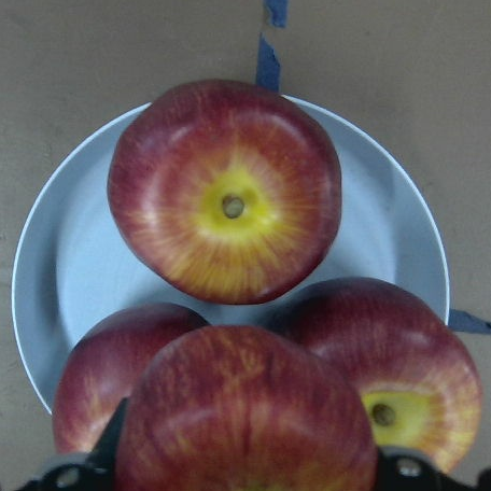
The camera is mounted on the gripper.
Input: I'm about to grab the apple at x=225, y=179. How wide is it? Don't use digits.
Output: seven centimetres
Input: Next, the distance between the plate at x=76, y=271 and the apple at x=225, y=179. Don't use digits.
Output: eleven centimetres
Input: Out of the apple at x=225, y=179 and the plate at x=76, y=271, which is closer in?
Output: the apple
